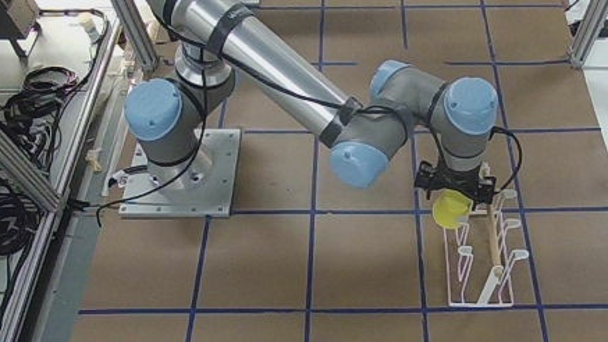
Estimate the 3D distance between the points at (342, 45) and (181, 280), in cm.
80.4
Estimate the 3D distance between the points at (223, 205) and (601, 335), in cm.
85.9
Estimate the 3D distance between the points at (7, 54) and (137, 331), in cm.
207.2
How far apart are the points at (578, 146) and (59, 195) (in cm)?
187.7
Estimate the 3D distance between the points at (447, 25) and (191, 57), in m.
0.81
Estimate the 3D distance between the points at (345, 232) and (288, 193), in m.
0.17
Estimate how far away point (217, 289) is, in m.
1.09
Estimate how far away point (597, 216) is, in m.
1.17
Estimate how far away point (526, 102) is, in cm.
134.5
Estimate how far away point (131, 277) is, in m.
1.10
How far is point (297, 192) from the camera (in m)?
1.20
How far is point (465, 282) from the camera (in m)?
1.09
